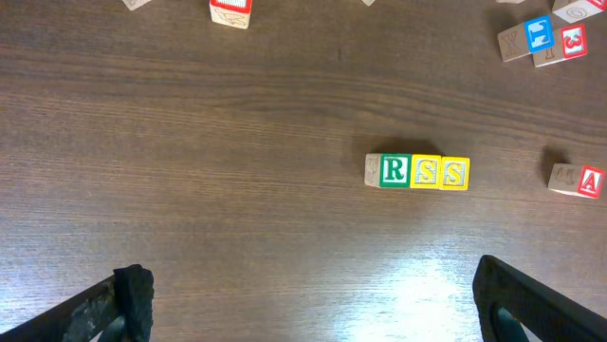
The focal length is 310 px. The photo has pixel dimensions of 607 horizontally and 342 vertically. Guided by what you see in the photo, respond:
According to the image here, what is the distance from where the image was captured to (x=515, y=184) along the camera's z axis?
0.336m

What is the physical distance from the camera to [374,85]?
292mm

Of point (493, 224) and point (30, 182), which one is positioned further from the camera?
point (493, 224)

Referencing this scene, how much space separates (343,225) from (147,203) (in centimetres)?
17.5

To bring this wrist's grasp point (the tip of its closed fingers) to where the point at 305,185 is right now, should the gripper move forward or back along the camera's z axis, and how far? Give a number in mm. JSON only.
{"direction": "forward", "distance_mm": 188}

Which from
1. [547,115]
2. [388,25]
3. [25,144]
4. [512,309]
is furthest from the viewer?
[547,115]

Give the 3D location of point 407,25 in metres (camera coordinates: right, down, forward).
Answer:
(0.100, -0.141, 0.294)

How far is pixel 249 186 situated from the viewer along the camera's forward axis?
0.273 metres

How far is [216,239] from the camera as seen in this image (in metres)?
0.270

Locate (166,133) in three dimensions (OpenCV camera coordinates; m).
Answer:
(-0.114, -0.032, 0.254)

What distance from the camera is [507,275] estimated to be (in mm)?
77

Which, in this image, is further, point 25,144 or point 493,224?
point 493,224

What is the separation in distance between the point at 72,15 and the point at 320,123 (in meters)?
0.212

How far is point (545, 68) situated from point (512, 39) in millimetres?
68

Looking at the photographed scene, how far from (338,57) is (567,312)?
0.848 feet

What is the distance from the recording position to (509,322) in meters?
0.076

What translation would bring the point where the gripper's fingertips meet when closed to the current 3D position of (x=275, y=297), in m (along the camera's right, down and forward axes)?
(-0.025, 0.083, 0.190)

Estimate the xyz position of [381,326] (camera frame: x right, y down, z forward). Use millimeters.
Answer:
(79, 157, 312)

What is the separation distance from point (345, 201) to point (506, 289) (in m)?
0.219

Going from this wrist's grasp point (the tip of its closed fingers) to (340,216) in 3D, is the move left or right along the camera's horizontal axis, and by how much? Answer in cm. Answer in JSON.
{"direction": "right", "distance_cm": 3.6}

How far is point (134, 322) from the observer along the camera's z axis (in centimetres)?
8.2

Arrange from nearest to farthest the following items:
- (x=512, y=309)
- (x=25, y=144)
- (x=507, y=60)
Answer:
(x=512, y=309) < (x=25, y=144) < (x=507, y=60)

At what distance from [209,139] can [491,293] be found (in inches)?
9.11

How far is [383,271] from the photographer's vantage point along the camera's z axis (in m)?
0.307

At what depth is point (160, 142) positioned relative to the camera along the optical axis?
0.254 m

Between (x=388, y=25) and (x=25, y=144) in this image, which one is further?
(x=388, y=25)

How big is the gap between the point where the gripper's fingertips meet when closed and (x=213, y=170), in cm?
18.9
